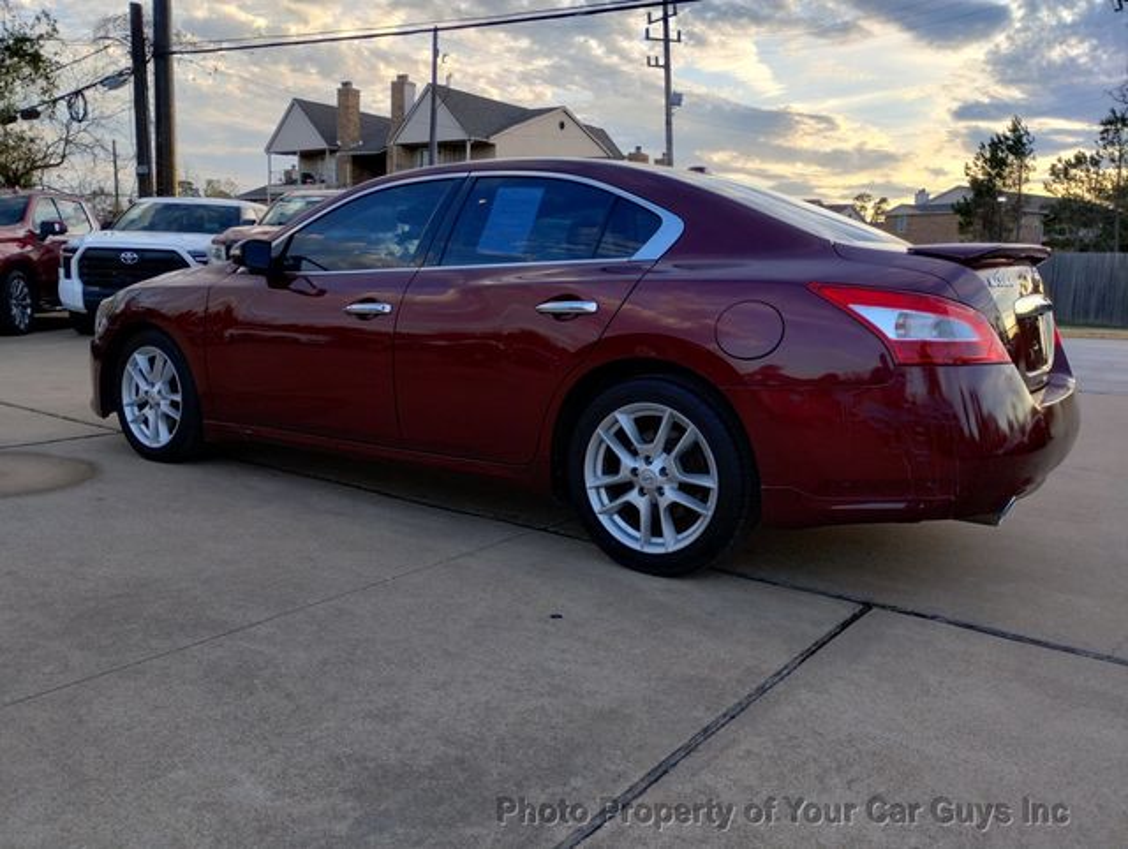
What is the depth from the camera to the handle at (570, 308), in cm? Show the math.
Opposite edges: (535, 309), (598, 307)
Actual span across the line of sight: about 20.9 cm
Apparent span = sqrt((598 - 535)^2 + (309 - 307)^2) = 63 px
Focal length: about 910 px
Distance = focal length * actual span / apparent span = 910 * 20.9 / 63 = 301.9 cm
